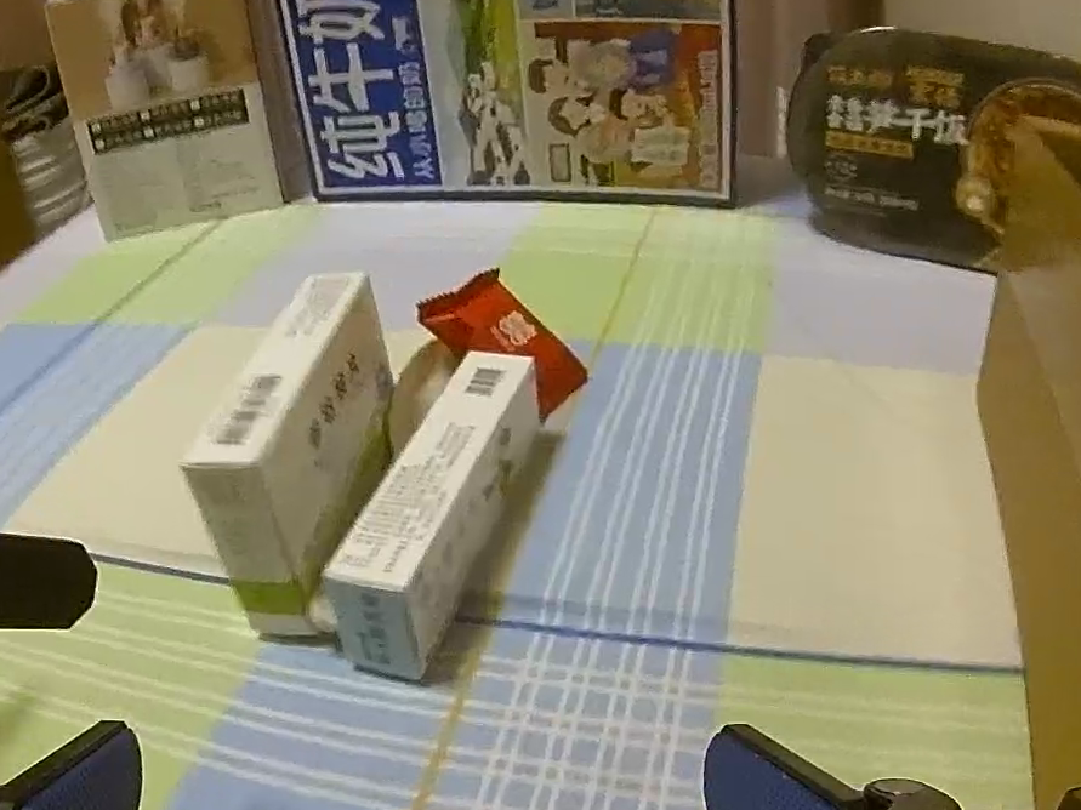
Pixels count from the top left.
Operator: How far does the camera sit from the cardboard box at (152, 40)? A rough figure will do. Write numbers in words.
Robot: fifty centimetres
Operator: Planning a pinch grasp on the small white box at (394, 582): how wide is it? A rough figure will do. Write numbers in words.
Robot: four centimetres
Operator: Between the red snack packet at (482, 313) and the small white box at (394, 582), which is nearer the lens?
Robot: the small white box
